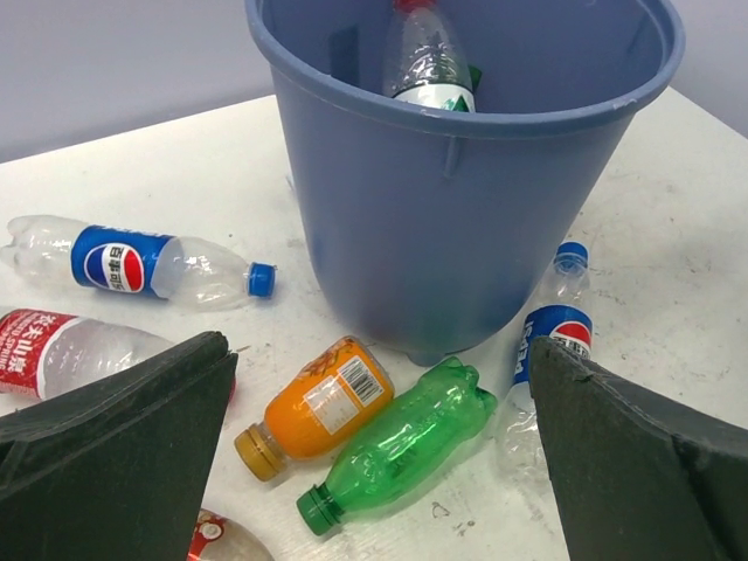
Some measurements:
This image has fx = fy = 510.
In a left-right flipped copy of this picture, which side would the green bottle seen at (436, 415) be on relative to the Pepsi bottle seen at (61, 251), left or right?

Left.

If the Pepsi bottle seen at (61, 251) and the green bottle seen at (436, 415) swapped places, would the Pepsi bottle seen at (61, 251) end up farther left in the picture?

No.

